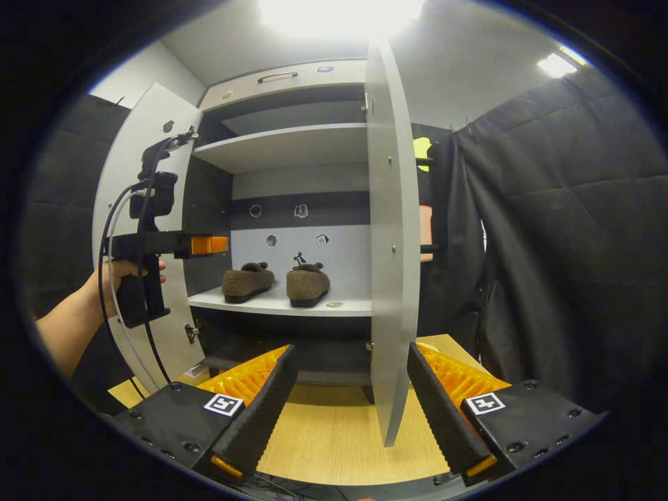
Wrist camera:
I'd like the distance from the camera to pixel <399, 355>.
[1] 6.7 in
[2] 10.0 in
1
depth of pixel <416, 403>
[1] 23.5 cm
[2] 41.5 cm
2
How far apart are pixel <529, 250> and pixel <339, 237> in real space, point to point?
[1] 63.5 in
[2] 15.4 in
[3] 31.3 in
3
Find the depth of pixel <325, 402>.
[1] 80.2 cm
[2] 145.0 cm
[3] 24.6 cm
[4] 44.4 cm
4
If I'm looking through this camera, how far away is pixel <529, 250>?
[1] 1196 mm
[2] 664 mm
2
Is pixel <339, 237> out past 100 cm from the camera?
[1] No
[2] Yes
1
